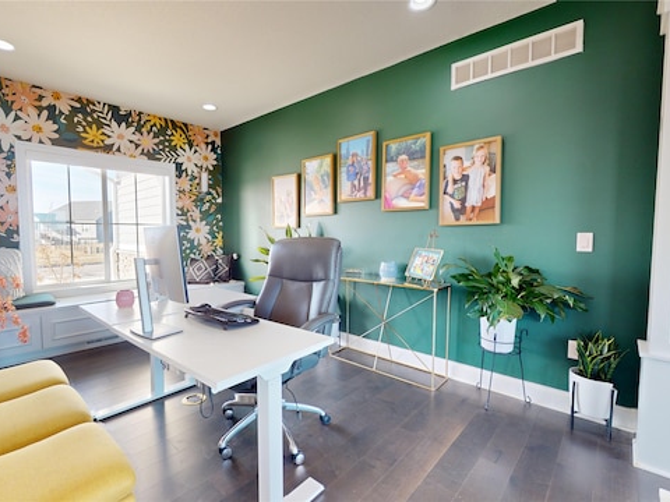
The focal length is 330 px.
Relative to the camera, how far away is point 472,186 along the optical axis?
2.49 meters

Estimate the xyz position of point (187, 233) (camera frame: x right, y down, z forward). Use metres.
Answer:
(-1.92, -0.23, 4.13)

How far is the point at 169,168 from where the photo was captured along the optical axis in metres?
3.87

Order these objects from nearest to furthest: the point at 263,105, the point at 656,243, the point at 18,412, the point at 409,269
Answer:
the point at 18,412
the point at 656,243
the point at 409,269
the point at 263,105

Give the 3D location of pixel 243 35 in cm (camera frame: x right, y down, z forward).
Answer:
(-66, -152, 230)

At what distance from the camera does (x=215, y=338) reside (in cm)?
142

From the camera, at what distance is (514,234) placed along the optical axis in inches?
93.2

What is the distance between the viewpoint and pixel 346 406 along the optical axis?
7.22 ft

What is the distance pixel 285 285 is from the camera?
212cm

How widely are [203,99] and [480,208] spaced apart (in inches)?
112

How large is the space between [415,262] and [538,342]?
3.07 ft

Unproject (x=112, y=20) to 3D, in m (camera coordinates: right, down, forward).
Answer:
(-1.45, -1.50, 2.03)

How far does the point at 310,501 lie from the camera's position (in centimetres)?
142

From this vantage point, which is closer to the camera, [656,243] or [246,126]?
[656,243]

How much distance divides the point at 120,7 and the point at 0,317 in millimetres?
2116

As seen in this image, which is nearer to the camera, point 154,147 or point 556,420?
point 556,420

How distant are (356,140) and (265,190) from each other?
4.50 ft

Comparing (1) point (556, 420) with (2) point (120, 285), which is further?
(2) point (120, 285)

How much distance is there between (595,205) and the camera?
2112 mm

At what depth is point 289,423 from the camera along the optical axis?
2.00 m

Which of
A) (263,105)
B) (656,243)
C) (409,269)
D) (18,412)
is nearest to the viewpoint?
(18,412)

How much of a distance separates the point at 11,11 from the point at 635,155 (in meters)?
3.78

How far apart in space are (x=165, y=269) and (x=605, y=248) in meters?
2.45
